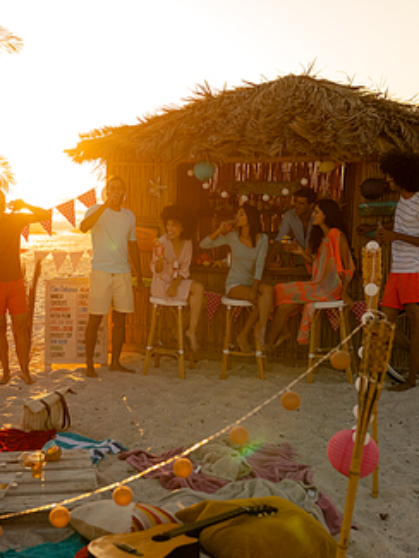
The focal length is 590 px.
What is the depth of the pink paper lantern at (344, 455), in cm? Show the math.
Endpoints: (327, 453), (379, 453)
Physical span ≈ 25.9 cm
Apparent span = 379 − 327 = 52 px
Distance = focal length × physical span / apparent span = 590 × 25.9 / 52 = 293.9 cm
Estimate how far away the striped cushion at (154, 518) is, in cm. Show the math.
Endpoints: (131, 521), (177, 521)
Physical span ≈ 24.7 cm
Apparent span = 177 − 131 = 46 px
Distance = focal length × physical span / apparent span = 590 × 24.7 / 46 = 316.8 cm
